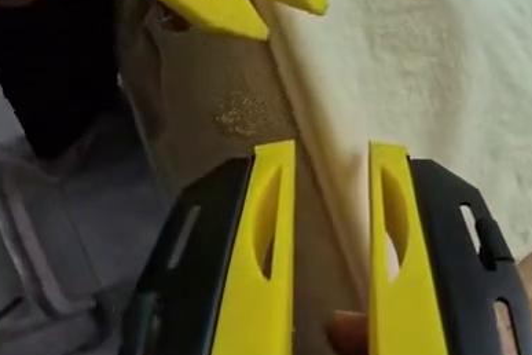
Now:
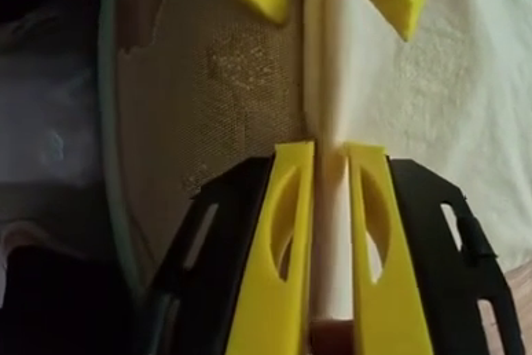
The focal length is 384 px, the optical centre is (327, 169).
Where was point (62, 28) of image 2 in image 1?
[118, 136]
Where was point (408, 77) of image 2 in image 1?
[390, 63]
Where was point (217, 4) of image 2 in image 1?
[204, 72]
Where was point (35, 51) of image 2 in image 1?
[102, 164]
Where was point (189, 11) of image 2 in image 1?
[185, 87]
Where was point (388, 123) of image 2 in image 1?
[387, 112]
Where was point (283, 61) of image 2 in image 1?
[270, 97]
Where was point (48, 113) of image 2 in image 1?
[133, 213]
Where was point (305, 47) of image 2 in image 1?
[281, 78]
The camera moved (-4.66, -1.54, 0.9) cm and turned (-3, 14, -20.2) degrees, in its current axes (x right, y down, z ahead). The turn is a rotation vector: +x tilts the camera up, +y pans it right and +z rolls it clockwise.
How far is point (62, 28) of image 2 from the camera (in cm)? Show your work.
Same point in image 1: (118, 136)
Lens distortion: too large to triangulate
Depth by eye ≈ 65.7 cm
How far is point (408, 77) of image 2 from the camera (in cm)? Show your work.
Same point in image 1: (390, 63)
Lens distortion: small
With the camera's turn undone = (390, 63) rotated by (3, -14, 20.2) degrees = (334, 56)
Disparity in x = 334 − 408 = -74 px
Pixels from centre = 334 − 327 = 7 px
Depth = (focal length × move right − pixels from centre × move ahead) / disparity = (384 × (-4.66) − 7 × 0.9) / (-74) = (-1789.44 − 6.3) / (-74) = -1795.74 / (-74) = 24.3 cm
